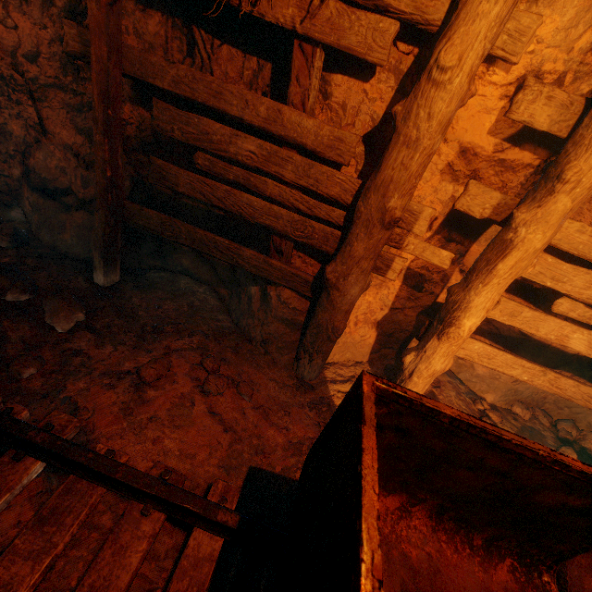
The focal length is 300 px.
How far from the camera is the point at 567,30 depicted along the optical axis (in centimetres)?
193

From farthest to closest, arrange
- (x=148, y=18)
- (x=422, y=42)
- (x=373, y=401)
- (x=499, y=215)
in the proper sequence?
(x=148, y=18)
(x=499, y=215)
(x=422, y=42)
(x=373, y=401)

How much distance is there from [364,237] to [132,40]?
2.83 m

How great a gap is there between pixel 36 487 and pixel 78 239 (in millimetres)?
2957

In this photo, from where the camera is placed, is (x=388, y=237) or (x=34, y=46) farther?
(x=34, y=46)

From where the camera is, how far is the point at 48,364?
2.53 meters

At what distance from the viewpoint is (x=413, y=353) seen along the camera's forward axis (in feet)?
10.0

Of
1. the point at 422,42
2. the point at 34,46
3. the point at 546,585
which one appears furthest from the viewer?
the point at 34,46

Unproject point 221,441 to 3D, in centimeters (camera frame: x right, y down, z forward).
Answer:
(-61, 119, 242)

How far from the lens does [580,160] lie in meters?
1.95

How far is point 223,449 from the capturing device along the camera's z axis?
2.38 meters

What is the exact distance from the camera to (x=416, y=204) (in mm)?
2557

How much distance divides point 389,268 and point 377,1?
6.47 feet

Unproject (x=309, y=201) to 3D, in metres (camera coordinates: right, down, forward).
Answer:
(0.12, -0.88, 2.74)

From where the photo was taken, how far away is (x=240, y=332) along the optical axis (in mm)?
3570

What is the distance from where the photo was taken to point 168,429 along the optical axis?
2.24 m

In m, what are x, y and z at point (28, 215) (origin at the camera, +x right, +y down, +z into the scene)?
(-3.55, -1.07, 3.92)

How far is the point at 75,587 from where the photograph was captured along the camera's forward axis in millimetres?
1469

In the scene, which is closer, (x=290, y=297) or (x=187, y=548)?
(x=187, y=548)

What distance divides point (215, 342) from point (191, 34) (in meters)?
2.92

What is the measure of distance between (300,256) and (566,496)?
2.55 m

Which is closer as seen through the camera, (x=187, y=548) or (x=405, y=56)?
(x=187, y=548)

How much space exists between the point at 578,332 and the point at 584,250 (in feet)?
2.81
